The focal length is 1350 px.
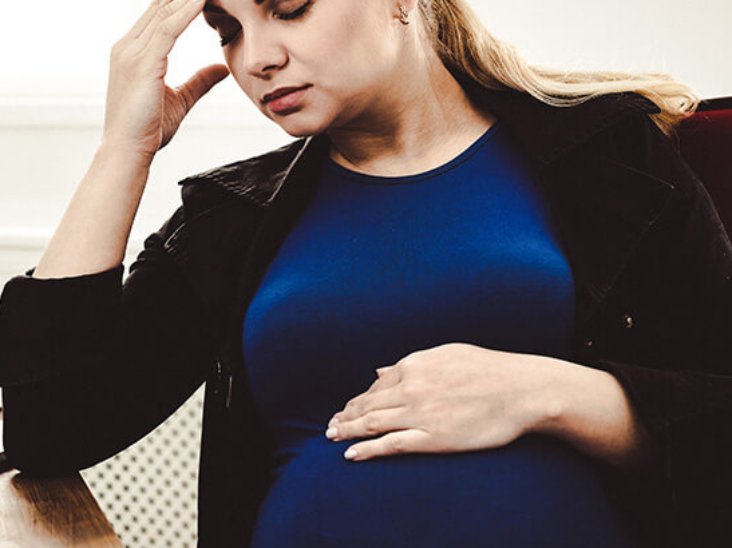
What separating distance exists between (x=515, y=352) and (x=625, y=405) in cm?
12

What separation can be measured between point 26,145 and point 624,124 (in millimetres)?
1542

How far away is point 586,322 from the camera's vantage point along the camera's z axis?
49.7 inches

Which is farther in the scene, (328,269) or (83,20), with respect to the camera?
(83,20)

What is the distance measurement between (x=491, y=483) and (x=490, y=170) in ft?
1.13

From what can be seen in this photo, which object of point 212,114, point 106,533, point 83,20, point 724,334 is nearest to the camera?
point 106,533

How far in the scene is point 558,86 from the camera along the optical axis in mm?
1424

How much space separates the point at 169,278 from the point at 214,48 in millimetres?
1399

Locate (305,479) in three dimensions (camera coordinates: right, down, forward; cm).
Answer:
(-5, 18, 121)

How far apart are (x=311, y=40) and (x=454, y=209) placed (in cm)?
21

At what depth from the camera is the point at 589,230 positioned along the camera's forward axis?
50.9 inches

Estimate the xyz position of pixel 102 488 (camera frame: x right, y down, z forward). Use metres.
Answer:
(-0.48, 0.39, 2.43)

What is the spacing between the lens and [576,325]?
50.1 inches

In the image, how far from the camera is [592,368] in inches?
48.2

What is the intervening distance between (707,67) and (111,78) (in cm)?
102

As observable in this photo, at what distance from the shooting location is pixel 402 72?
1369 mm

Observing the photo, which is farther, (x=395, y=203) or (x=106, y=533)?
(x=395, y=203)

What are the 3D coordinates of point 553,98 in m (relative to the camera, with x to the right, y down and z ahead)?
(0.19, -0.18, 1.41)

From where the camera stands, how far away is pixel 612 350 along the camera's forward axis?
50.3 inches

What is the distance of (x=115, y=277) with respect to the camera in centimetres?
131

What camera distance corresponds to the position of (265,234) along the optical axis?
1.37 m

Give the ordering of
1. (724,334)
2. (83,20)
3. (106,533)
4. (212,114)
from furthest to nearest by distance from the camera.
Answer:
1. (83,20)
2. (212,114)
3. (724,334)
4. (106,533)

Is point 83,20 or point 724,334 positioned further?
point 83,20
